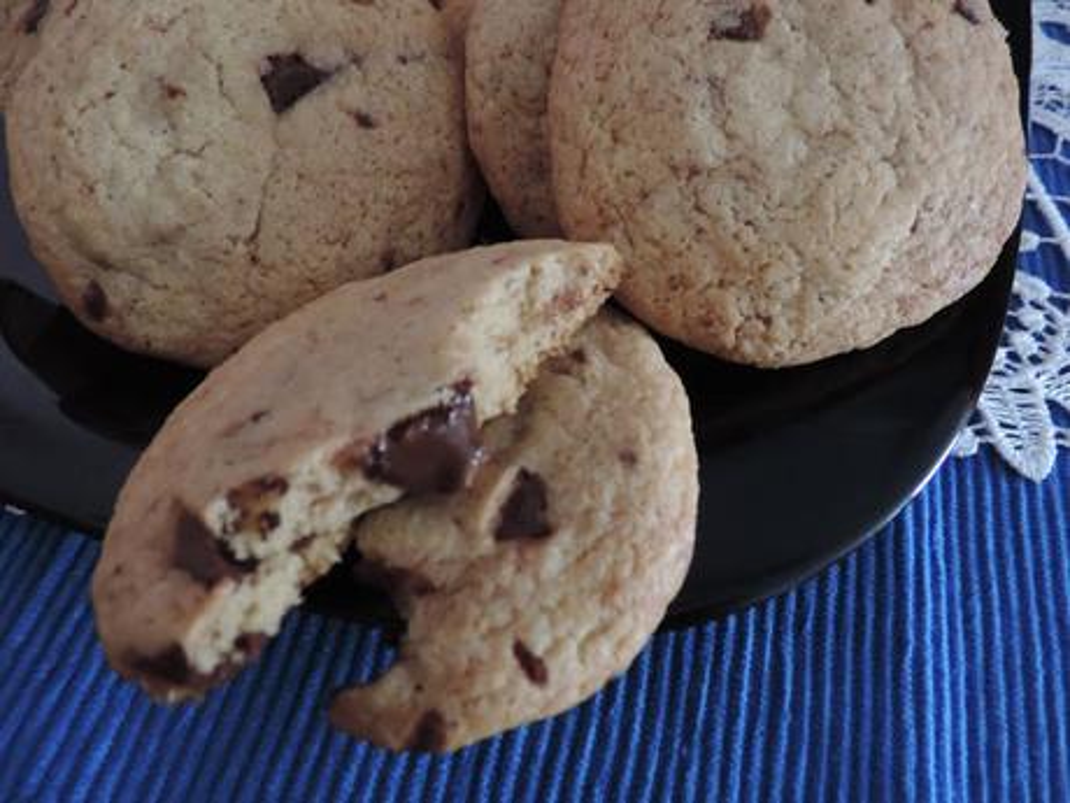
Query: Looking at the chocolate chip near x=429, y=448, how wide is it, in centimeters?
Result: 1.0 cm
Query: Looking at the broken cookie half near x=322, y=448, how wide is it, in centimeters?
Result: 3.3 cm
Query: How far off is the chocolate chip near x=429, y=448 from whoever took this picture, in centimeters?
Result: 23.3 cm
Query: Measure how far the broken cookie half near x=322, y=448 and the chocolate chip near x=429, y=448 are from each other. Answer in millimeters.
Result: 14 mm
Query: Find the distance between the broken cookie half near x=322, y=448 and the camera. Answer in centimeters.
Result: 22.9 cm
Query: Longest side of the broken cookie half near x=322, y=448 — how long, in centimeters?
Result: 7.7 cm
